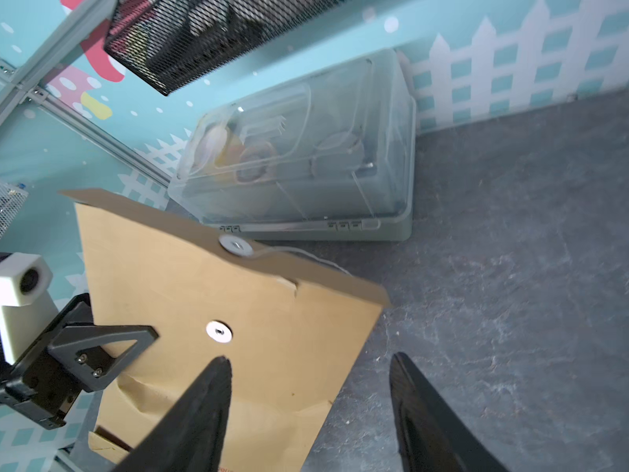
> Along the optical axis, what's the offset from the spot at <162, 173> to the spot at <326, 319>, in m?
-0.687 meters.
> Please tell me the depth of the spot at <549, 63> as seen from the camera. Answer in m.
0.416 meters.
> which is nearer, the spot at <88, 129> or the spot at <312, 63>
The spot at <312, 63>.
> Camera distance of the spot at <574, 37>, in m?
0.382 meters.
